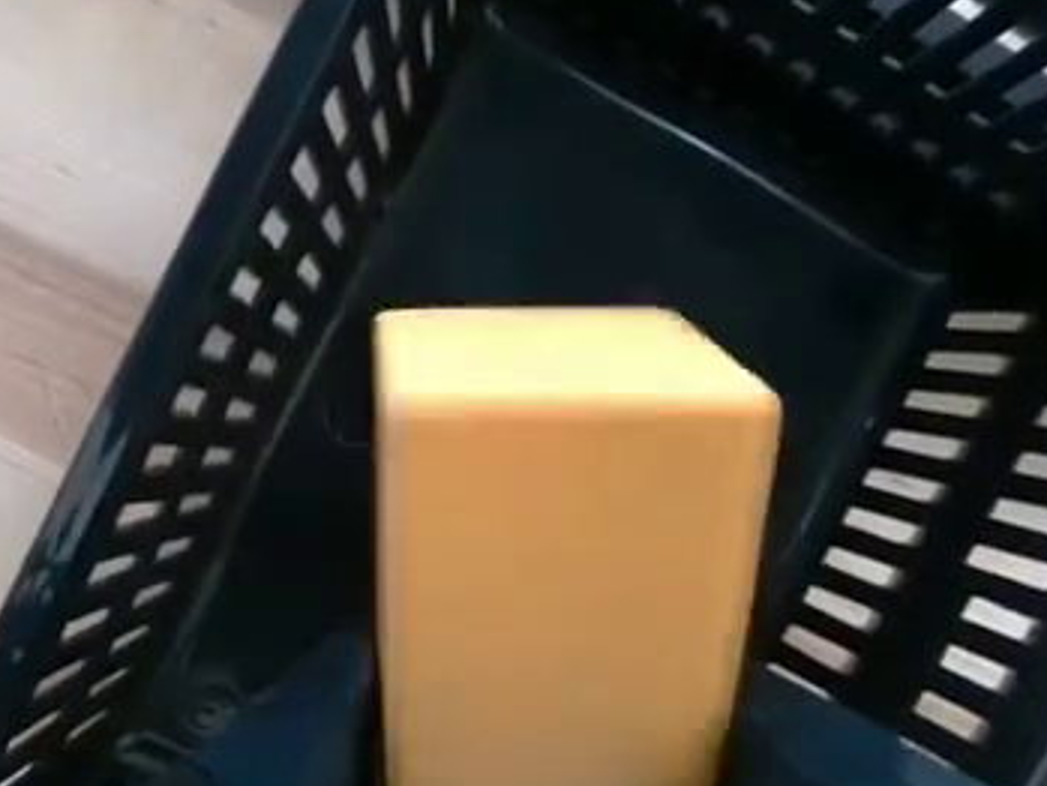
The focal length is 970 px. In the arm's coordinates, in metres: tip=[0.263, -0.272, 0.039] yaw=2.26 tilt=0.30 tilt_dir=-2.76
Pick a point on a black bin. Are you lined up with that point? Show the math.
Black bin: pixel (1018, 292)
Going straight down, the gripper lands at: (530, 670)
Gap right in the picture: about 0.075 m
Gap up in the picture: about 0.047 m
Picture right, in the arm's axes = (cos(yaw), sin(yaw)) = (cos(2.26), sin(2.26)) = (-0.636, 0.772)
Picture up, in the arm's axes = (-sin(yaw), cos(yaw)) = (-0.772, -0.636)
Move = gap right * picture right + gap up * picture up = 0.075 * (-0.636, 0.772) + 0.047 * (-0.772, -0.636) = (-0.084, 0.028) m
Goal = tip + move = (0.263, -0.272) + (-0.084, 0.028) = (0.179, -0.244) m
Length of the move = sqrt((-0.084)^2 + 0.028^2) = 0.089 m
Lined up (within 0.02 m)? 0.089 >= 0.02, so no
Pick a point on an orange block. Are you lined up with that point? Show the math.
Orange block: pixel (562, 637)
Going straight down, the gripper lands at: (530, 670)
Gap right in the picture: about -0.003 m
Gap up in the picture: about 0.010 m
Picture right, in the arm's axes = (cos(yaw), sin(yaw)) = (cos(2.26), sin(2.26)) = (-0.636, 0.772)
Picture up, in the arm's axes = (-sin(yaw), cos(yaw)) = (-0.772, -0.636)
Move = gap right * picture right + gap up * picture up = -0.003 * (-0.636, 0.772) + 0.010 * (-0.772, -0.636) = (-0.006, -0.009) m
Goal = tip + move = (0.263, -0.272) + (-0.006, -0.009) = (0.257, -0.281) m
Length of the move = sqrt((-0.006)^2 + (-0.009)^2) = 0.011 m
Lined up (within 0.02 m)? 0.011 < 0.02, so yes
